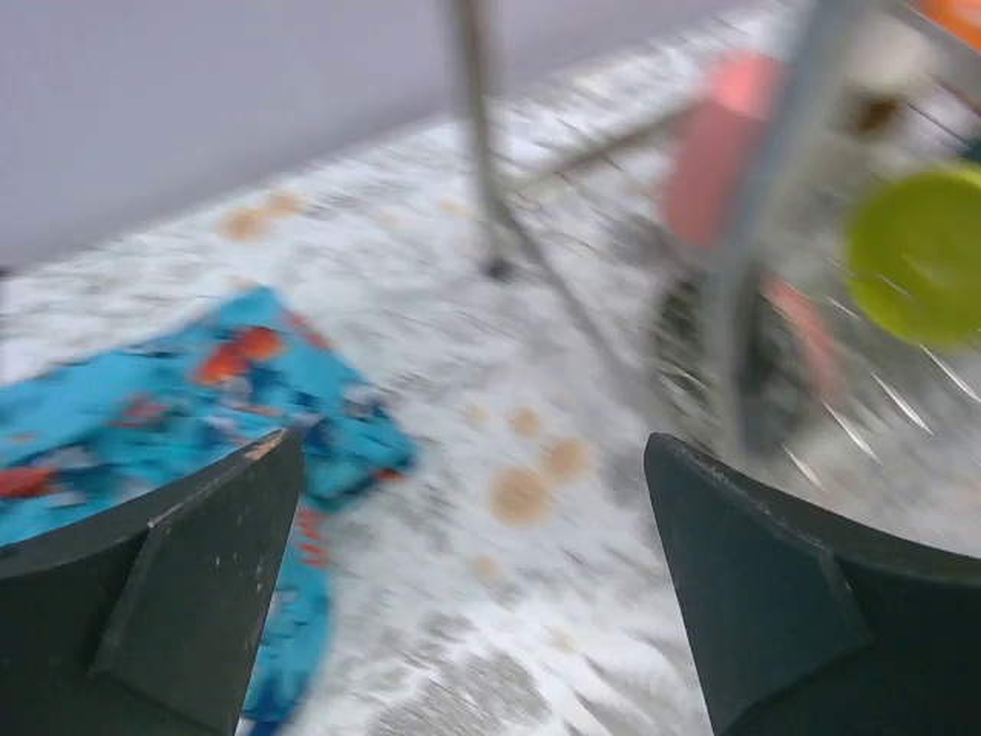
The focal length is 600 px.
The gap from the gripper tips to the blue cloth at (114, 425) is around 37 centimeters.
